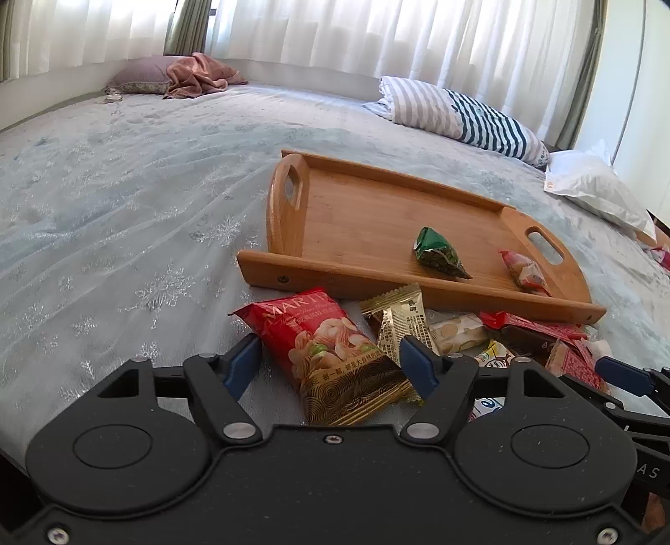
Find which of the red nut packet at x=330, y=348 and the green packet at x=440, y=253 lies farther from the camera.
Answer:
The green packet
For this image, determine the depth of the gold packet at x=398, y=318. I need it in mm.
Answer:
185 mm
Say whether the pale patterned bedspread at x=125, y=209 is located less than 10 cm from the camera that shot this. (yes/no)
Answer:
No
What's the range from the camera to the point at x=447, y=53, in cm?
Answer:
133.2 cm
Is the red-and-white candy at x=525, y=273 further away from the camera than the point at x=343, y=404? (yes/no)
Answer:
Yes
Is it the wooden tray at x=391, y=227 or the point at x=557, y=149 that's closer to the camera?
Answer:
The wooden tray at x=391, y=227
